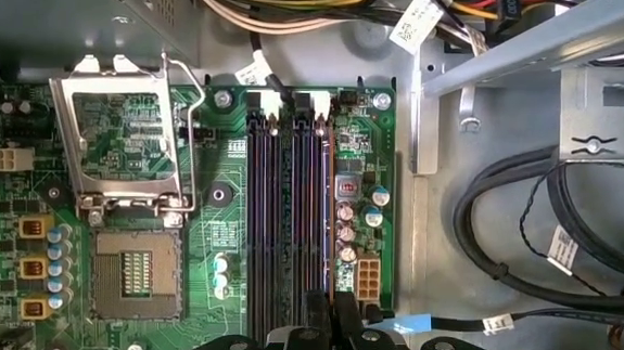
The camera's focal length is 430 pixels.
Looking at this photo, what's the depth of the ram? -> From where the picture was taken, the ram is about 0.184 m away.
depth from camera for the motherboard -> Looking through the camera, the motherboard is about 0.192 m away.
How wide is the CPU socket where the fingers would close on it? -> A gripper closing on the CPU socket needs an opening of about 0.039 m.
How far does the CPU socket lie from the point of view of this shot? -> The distance between the lens and the CPU socket is 0.194 m.
